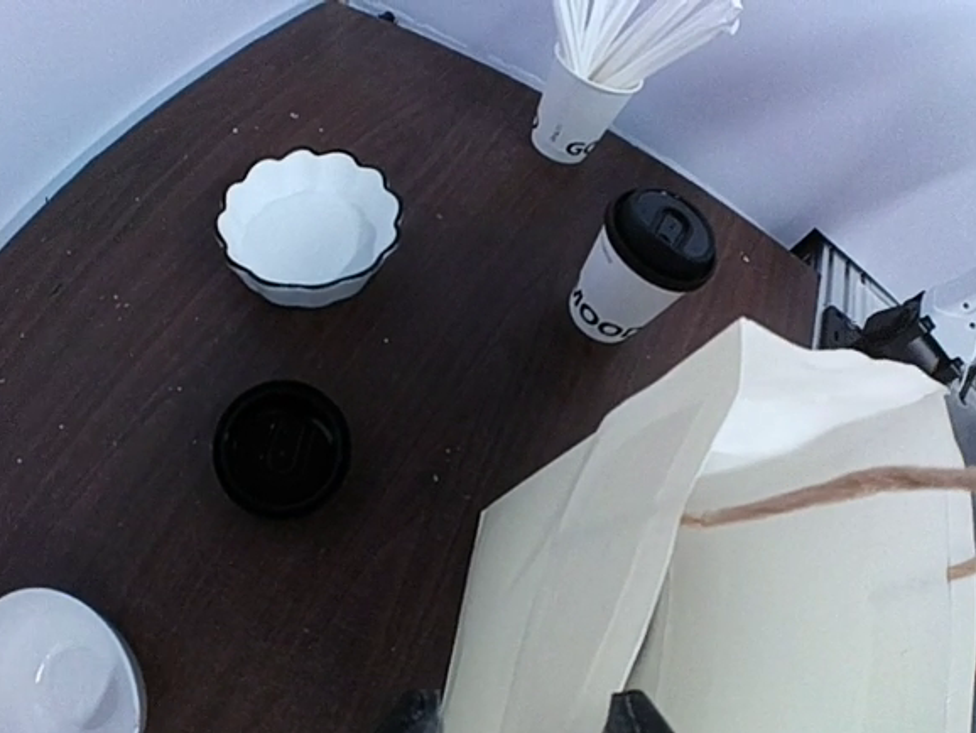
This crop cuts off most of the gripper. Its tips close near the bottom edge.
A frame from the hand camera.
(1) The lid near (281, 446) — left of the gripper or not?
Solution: yes
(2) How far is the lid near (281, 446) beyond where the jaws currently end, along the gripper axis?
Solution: 246 mm.
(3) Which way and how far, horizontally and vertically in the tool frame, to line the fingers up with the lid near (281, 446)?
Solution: Left 159 mm / down 71 mm.
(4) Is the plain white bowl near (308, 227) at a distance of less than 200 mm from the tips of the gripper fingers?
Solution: no
